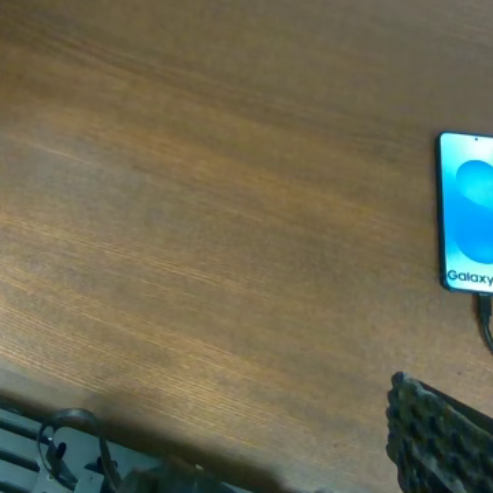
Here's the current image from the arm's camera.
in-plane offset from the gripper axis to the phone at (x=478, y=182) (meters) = right: 0.282, down: 0.057
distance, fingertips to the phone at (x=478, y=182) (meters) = 0.442
